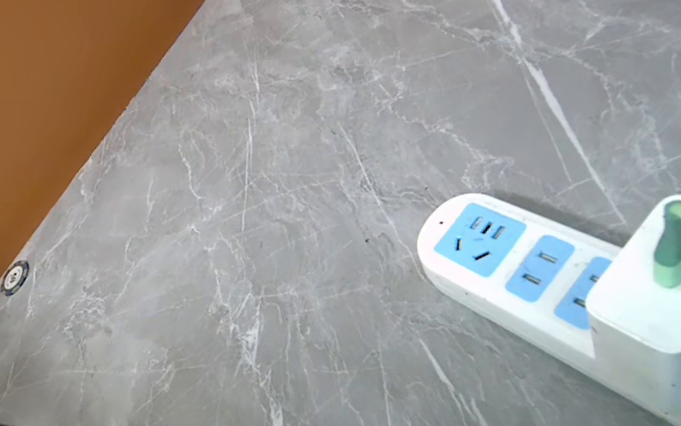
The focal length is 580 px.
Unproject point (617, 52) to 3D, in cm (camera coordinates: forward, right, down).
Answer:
(40.9, 15.5, -8.9)

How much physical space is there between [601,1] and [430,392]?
0.264 m

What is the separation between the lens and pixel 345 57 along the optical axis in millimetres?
513

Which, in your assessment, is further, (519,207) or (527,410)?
(519,207)

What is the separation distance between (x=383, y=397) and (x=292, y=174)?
18.5 centimetres

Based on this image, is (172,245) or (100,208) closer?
(172,245)

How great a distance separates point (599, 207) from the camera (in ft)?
1.173

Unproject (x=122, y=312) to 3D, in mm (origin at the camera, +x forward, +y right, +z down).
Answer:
(456, -182, 78)

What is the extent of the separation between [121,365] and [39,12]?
39.3cm

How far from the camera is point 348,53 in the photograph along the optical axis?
516mm

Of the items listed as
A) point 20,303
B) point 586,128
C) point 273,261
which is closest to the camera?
point 586,128

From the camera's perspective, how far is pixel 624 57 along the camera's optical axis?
405 mm

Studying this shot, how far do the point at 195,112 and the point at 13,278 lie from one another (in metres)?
0.254

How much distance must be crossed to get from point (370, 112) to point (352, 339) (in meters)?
0.176

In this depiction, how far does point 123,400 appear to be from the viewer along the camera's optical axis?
40.4cm

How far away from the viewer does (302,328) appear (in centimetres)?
38.2

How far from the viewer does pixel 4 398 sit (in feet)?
1.494

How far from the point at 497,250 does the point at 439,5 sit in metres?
0.239

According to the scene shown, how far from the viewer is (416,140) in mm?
433

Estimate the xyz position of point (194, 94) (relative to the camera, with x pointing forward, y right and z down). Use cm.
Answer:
(58.2, -15.2, -11.6)

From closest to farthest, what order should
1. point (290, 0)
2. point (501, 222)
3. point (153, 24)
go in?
point (501, 222) → point (290, 0) → point (153, 24)

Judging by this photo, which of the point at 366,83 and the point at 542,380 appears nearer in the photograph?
the point at 542,380

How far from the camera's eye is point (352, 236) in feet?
1.336
